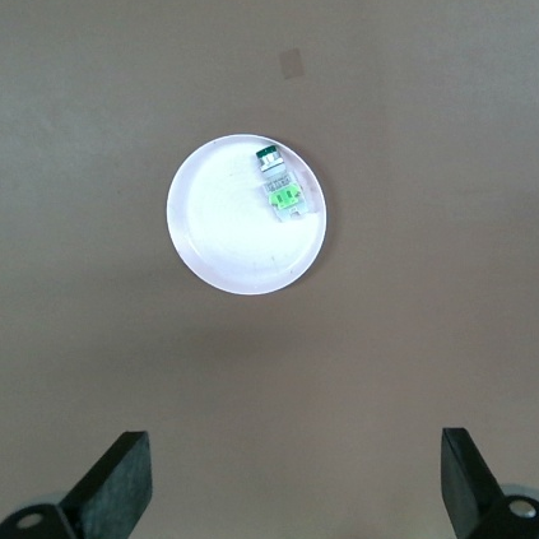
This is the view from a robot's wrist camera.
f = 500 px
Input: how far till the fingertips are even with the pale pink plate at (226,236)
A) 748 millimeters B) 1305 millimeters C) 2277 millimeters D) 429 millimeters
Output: D
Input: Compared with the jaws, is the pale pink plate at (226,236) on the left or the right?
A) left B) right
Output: A
